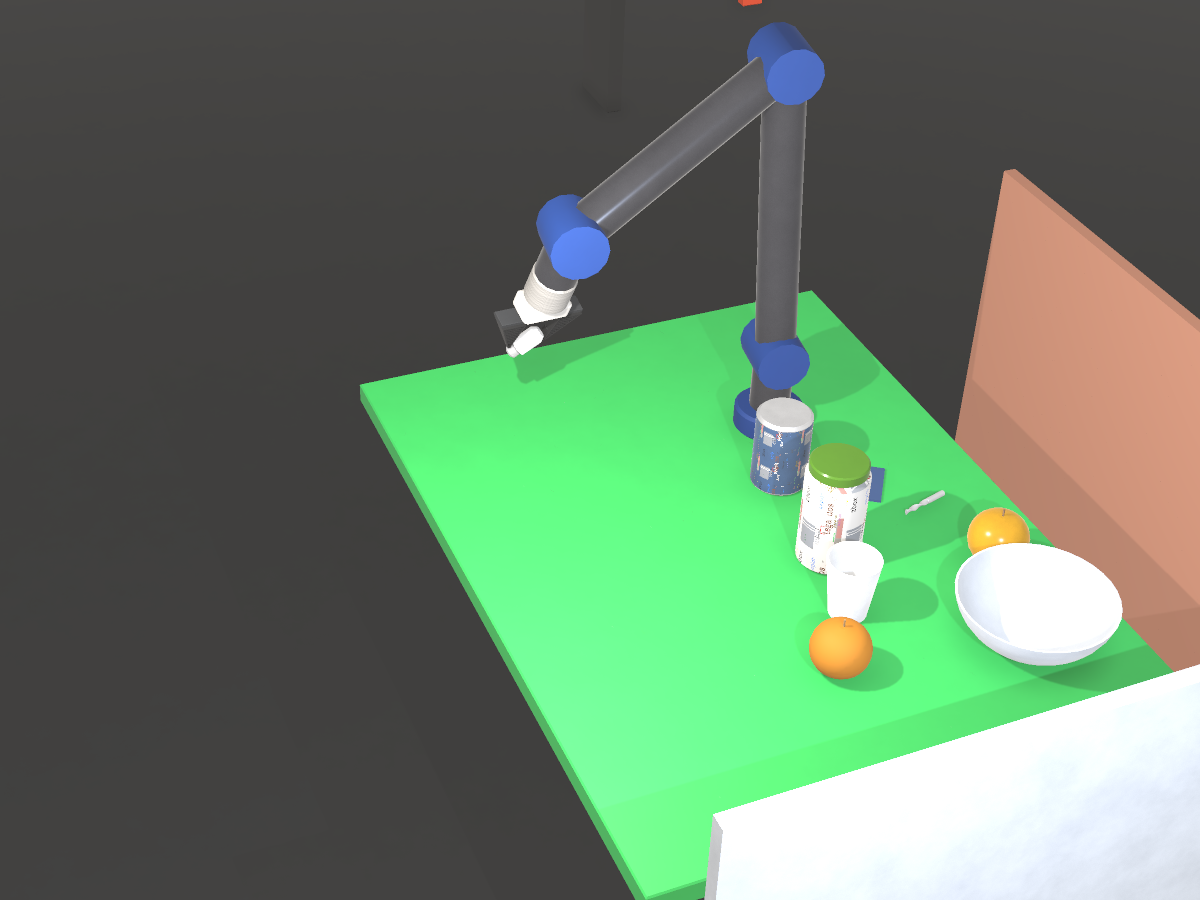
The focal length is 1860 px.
(1) Judging by depth only, is point (903, 204) nearer to the viewer than the plug at (525, 341)?
Solution: no
(2) For this image, determine the depth of the jar at (832, 502). Answer in a sentence.
Solution: The jar at (832, 502) has a depth from the camera of 2.23 m.
(3) does the camera sit more than 1 m from the bowl at (1037, 603)
Solution: yes
(4) What's the range from the camera to the cup at (852, 578)? Answer in a sentence.
Solution: Looking through the camera, the cup at (852, 578) is about 2.18 m away.
(5) Quick one: depth of point (630, 201)? Tell me briefly.
Solution: The camera is separated from point (630, 201) by 2.19 m.
(6) Tell me the distance between the camera and point (547, 196). Tell me briefly.
Solution: The depth at point (547, 196) is 4.56 m.
(7) How far off is point (269, 745) from whoever took this picture? Tell me briefly.
Solution: The range from the camera to point (269, 745) is 3.06 m.
